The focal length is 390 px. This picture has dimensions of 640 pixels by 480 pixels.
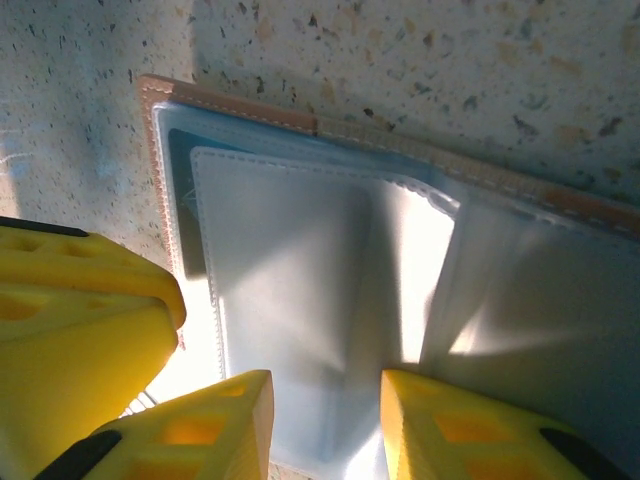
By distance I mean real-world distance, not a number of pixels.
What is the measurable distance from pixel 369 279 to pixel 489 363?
2.7cm

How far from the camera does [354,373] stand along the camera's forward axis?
0.309 feet

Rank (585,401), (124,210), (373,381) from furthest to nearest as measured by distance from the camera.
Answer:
(124,210) → (373,381) → (585,401)

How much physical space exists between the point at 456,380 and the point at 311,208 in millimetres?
46

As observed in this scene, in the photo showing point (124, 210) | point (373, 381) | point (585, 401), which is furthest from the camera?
point (124, 210)

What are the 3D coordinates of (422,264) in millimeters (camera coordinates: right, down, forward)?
(19, 4, 72)

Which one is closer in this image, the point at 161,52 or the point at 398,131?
the point at 398,131

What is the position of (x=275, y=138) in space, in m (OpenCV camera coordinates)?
(-0.009, -0.022, 0.080)

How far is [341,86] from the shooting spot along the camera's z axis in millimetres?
76

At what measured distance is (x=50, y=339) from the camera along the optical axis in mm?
69

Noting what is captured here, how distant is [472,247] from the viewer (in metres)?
0.066

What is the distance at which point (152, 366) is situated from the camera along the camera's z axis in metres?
0.087

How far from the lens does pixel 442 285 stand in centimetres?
7.2

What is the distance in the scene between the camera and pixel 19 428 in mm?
66

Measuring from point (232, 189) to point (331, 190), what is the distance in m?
0.029

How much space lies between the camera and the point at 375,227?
2.94 inches

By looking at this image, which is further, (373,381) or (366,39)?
(373,381)

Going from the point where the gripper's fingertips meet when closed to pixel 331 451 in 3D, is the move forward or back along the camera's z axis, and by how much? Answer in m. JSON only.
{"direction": "forward", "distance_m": 0.018}

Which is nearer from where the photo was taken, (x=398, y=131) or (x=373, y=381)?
(x=398, y=131)

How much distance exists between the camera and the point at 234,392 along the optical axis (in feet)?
0.259

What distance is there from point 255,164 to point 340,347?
0.154 feet

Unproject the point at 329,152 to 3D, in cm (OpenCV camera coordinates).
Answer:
(0.2, -1.7, 7.4)

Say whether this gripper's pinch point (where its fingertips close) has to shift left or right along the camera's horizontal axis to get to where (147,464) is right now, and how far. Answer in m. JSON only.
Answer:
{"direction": "left", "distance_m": 0.027}

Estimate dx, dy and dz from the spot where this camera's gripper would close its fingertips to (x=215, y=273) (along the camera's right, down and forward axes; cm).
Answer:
(-3.2, -2.6, 2.0)

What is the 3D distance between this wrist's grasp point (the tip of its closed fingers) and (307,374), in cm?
1.3

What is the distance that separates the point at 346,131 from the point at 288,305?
45 millimetres

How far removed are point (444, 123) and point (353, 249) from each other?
0.096ft
